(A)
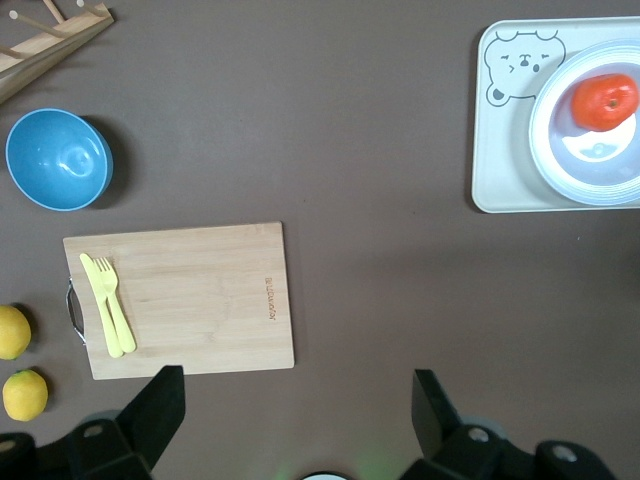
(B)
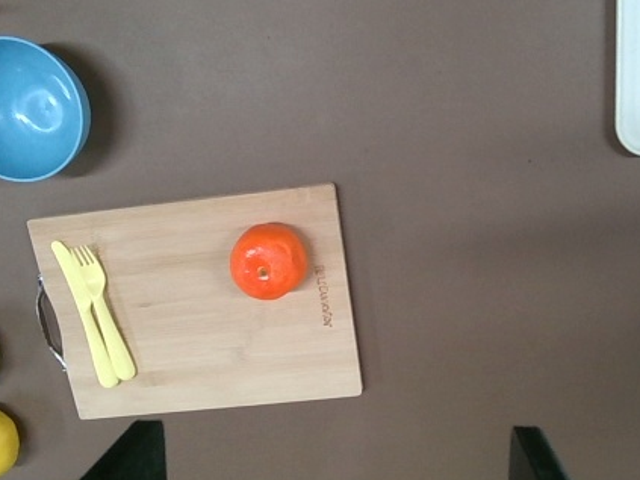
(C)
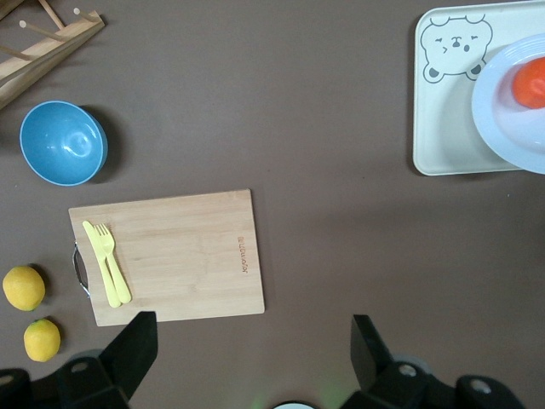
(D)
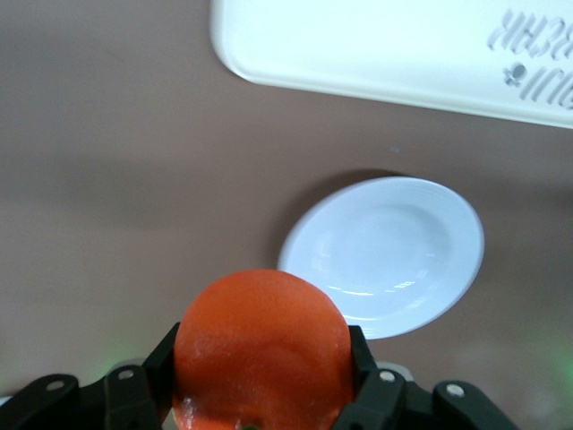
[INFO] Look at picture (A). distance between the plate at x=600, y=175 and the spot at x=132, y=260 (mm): 721
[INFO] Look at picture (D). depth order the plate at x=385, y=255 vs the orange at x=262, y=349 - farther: plate
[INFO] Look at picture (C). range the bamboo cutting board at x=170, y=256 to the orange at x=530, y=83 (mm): 655
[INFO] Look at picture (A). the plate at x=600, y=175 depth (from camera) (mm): 579
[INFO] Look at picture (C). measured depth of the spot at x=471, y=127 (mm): 562
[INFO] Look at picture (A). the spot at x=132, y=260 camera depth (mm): 588
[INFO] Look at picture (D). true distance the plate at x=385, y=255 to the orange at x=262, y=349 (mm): 314
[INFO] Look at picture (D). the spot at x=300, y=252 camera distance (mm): 371
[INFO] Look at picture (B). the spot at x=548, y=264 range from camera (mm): 606
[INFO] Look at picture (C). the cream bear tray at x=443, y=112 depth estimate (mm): 557
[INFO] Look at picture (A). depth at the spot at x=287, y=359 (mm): 628
